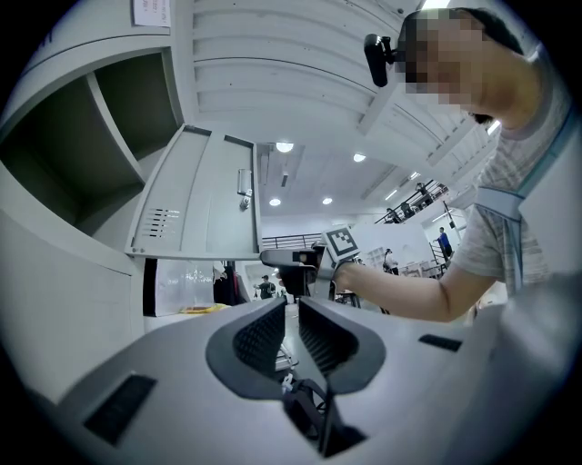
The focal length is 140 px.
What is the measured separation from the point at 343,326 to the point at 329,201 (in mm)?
6451

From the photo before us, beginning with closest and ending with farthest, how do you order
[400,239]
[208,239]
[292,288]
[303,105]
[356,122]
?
[208,239] < [292,288] < [303,105] < [356,122] < [400,239]

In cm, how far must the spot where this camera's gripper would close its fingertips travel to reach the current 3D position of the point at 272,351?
5.2

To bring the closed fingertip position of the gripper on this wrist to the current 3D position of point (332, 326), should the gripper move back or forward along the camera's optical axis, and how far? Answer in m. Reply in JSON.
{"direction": "back", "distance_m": 0.040}

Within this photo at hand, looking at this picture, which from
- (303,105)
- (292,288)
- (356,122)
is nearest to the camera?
(292,288)

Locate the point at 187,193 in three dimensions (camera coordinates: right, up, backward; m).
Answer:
(-0.226, 0.085, -0.251)

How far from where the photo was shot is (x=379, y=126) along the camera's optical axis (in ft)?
4.274

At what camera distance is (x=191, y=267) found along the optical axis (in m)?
0.425

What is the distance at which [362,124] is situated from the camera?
4.176 feet

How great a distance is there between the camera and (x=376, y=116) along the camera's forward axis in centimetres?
107.6

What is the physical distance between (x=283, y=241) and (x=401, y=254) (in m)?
5.089

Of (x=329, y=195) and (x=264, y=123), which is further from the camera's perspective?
(x=329, y=195)

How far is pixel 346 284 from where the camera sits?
245 millimetres

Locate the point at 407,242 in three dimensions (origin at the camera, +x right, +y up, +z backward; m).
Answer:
(4.800, -0.381, -4.724)

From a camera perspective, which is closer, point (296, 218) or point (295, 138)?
point (295, 138)

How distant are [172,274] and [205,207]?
225mm

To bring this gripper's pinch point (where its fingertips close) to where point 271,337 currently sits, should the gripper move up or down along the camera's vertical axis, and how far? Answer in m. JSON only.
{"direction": "down", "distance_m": 0.025}

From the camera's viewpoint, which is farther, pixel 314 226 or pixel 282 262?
pixel 314 226

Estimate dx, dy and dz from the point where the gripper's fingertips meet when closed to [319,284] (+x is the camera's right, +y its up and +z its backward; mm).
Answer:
(42, -40, -127)

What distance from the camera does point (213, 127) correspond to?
948 millimetres

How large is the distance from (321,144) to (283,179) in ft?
11.209

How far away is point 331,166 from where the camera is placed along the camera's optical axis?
4.441 meters

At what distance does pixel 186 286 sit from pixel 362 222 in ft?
25.409

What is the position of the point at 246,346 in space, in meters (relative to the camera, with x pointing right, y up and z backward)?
(-0.025, -0.063, -0.061)

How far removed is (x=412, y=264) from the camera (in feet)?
12.820

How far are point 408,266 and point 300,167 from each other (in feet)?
17.009

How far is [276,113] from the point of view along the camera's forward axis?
1065mm
